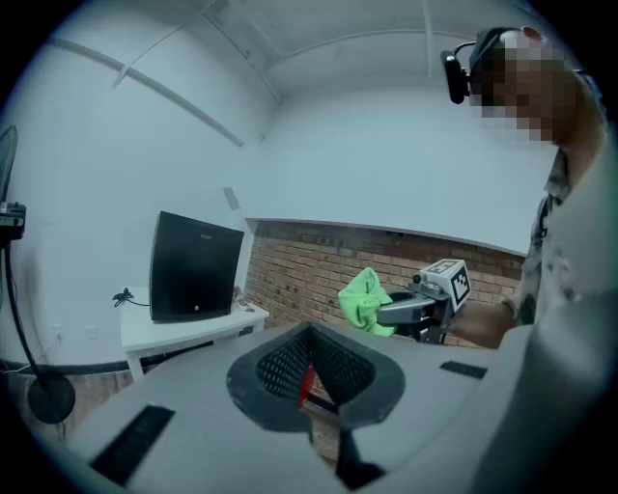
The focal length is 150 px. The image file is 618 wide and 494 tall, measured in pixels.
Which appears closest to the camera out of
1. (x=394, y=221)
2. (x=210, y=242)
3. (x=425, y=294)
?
(x=425, y=294)

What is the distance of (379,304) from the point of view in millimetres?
195

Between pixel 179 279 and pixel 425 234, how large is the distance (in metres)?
1.256

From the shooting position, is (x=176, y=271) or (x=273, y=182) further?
(x=273, y=182)

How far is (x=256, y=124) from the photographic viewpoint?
4.203 feet

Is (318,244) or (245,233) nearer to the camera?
(318,244)

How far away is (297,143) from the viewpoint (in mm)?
1156

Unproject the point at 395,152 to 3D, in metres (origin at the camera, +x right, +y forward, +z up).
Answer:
(0.564, 0.774, 0.628)

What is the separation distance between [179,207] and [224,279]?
752mm

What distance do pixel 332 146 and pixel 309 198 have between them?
0.475m

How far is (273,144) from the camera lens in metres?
1.308

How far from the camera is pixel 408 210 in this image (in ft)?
2.330

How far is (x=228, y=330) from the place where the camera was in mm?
638

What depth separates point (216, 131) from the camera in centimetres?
98.4

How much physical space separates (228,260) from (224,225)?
27.17 inches

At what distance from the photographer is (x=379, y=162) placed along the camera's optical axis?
0.814 meters

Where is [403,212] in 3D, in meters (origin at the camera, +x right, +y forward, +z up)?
(0.526, 0.724, 0.201)
